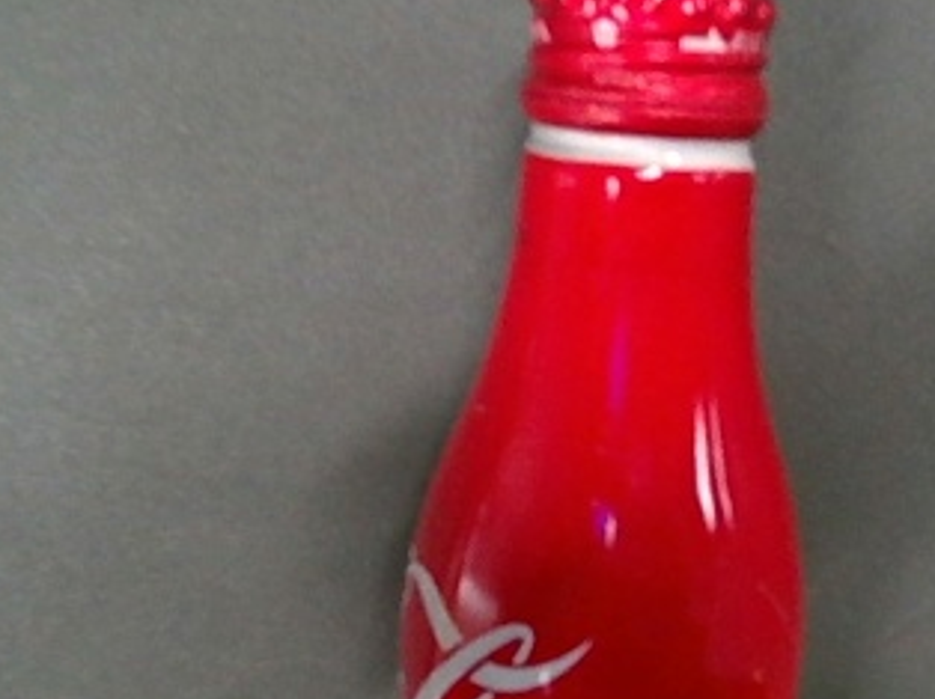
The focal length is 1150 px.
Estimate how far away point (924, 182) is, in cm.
15.7
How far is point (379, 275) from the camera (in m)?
0.16
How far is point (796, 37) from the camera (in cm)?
15.1
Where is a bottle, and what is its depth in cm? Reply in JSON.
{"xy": [600, 626], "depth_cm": 12.0}
